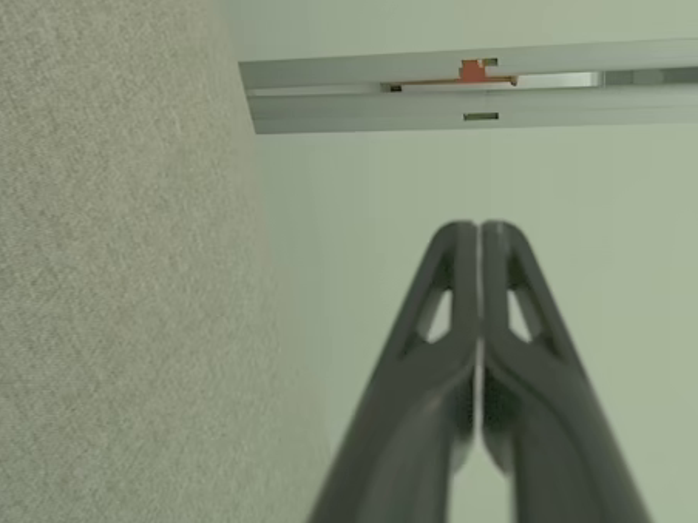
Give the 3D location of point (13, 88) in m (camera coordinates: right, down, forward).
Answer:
(-0.097, -0.051, 0.231)

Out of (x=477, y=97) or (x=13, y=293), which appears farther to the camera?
(x=477, y=97)

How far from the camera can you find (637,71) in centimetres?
69.5

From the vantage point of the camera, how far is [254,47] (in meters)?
0.746

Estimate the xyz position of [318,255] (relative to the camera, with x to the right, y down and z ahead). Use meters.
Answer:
(-0.031, -0.009, 0.875)

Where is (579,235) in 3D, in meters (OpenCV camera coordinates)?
(0.252, -0.029, 0.796)

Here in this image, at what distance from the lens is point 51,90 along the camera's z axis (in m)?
0.249

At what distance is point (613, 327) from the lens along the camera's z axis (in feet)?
2.825

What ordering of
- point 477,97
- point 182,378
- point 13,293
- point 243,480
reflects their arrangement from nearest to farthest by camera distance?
point 13,293 < point 182,378 < point 243,480 < point 477,97

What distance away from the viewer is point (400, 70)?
73.3cm

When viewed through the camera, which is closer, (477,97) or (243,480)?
(243,480)

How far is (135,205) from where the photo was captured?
29.7 centimetres

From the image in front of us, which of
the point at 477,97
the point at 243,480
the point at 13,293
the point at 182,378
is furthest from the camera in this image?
the point at 477,97

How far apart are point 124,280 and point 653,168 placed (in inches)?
23.81

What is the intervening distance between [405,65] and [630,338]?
1.390 feet

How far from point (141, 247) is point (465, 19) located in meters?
0.487

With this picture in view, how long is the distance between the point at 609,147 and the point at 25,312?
2.051 feet

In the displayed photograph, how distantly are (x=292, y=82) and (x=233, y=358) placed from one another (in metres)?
0.441

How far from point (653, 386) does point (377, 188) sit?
0.429m

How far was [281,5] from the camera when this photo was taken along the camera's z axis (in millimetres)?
716

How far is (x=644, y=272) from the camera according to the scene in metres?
0.810

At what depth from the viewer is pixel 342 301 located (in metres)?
0.908
